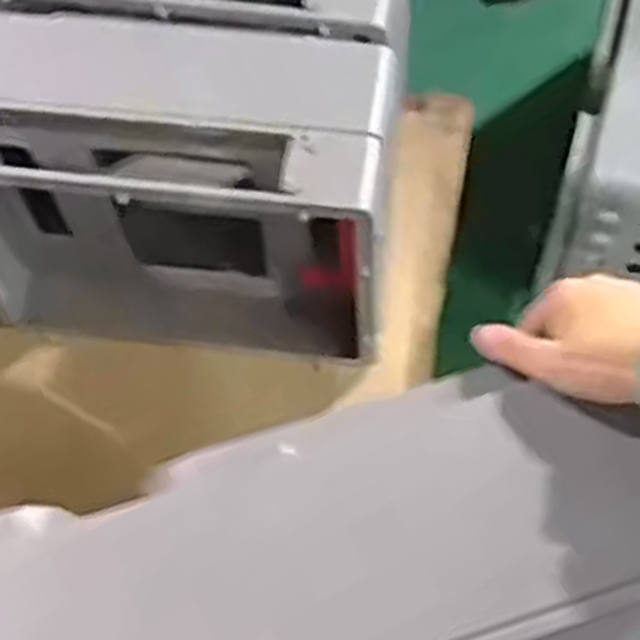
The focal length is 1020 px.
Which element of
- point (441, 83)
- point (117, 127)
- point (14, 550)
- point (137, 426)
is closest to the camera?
point (14, 550)

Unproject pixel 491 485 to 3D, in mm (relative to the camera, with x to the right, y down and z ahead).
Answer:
(92, 89, 545)

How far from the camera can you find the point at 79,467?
3.932ft

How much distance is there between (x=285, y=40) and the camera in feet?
3.59

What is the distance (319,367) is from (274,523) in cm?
68.9

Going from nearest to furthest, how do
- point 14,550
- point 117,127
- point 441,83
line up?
point 14,550
point 117,127
point 441,83

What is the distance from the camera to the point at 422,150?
1.38 meters

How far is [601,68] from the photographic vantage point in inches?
46.27

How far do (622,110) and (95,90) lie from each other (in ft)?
1.92

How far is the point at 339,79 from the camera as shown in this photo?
1.07 m

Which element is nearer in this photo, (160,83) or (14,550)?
(14,550)

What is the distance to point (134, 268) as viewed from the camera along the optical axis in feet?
4.22

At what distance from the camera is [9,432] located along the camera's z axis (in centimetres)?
123.3

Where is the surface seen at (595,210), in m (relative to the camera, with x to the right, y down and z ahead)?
(0.319, -0.127, 1.175)

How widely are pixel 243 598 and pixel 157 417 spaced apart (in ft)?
2.18

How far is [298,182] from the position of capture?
0.97 m

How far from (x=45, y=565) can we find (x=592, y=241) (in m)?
0.82

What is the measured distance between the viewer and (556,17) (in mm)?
1693

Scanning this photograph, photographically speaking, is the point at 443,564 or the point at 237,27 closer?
the point at 443,564

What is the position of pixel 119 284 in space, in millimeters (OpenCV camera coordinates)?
(-253, -45, 1290)

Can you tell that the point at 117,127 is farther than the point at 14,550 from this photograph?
Yes

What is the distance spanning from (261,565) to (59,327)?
2.545 ft

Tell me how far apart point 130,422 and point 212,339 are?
174mm
